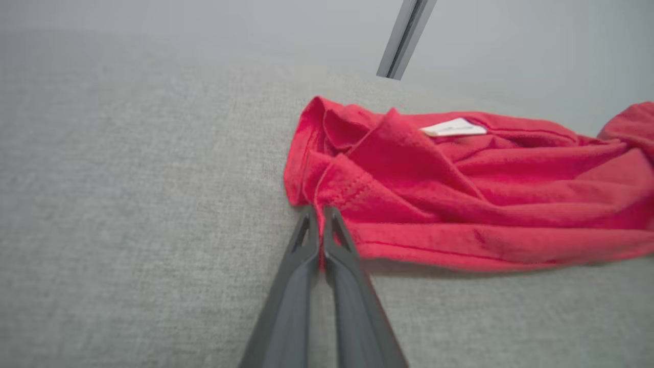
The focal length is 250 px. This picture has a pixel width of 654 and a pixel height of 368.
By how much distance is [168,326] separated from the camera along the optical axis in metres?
0.085

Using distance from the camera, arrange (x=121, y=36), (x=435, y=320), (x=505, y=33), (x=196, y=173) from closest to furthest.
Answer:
(x=435, y=320) → (x=196, y=173) → (x=121, y=36) → (x=505, y=33)

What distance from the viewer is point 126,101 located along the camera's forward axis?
16.0cm

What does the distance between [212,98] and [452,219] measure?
179 millimetres

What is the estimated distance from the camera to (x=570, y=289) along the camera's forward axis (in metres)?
0.135

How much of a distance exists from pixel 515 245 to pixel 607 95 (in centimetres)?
95.9

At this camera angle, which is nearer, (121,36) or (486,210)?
(486,210)

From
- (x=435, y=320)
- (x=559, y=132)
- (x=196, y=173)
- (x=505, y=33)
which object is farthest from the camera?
(x=505, y=33)

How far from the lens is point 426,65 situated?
0.605 metres

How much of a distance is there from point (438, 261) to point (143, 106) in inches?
7.85

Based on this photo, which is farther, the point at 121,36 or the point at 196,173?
the point at 121,36

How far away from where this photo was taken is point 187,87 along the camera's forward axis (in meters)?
0.187

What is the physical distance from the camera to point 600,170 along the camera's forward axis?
15.1 centimetres

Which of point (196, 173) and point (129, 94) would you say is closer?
point (196, 173)

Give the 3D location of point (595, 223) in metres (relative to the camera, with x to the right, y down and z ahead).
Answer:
(0.141, 0.015, 0.126)

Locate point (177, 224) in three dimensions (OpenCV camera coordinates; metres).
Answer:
(-0.067, 0.014, 0.110)

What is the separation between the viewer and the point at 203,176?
130mm

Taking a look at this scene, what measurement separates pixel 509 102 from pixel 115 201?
0.875 meters

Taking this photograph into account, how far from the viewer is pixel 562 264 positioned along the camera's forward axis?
0.430ft

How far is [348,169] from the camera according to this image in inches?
4.63

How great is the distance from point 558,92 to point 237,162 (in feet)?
2.978

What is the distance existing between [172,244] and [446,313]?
0.402 feet

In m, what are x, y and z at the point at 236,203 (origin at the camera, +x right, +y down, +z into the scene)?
(-0.046, 0.005, 0.123)
